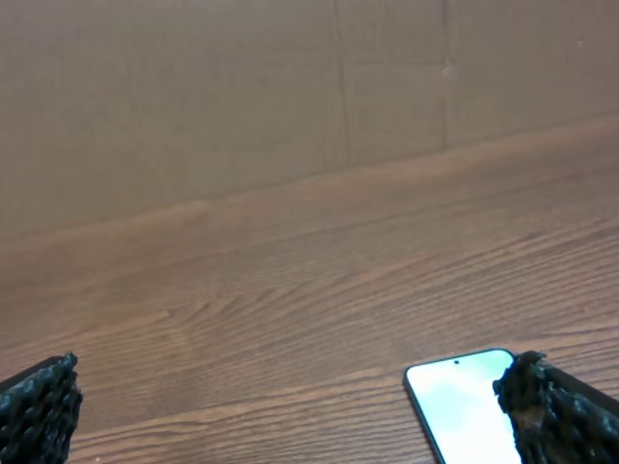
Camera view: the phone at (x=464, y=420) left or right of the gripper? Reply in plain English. To line up with the phone at (x=464, y=420), the gripper must shift right.
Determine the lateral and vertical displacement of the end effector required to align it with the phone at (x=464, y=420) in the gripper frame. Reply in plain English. The sideways and vertical offset from the gripper's axis to the phone at (x=464, y=420) is 11.4 centimeters to the right and 14.2 centimeters down.
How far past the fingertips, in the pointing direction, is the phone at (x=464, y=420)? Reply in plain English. In the gripper's forward direction, the gap from the tips to the phone at (x=464, y=420) measures 10.7 centimeters.
